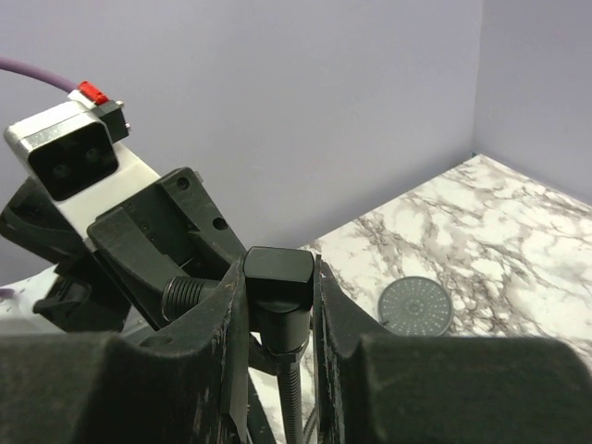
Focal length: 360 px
1. At what distance from the camera does the point at column 440, row 191 appear? In mm, please. Leave out the unit.
817
2. Out of the point at column 24, row 351 and the point at column 463, row 30, which one is the farther away?
point at column 463, row 30
3. quick q: the point at column 96, row 30 under 400 millimetres from the cam? True or false?
false
4. So how far away from us is the point at column 262, row 80 in this picture? In mm, please. Leave out the unit.
598
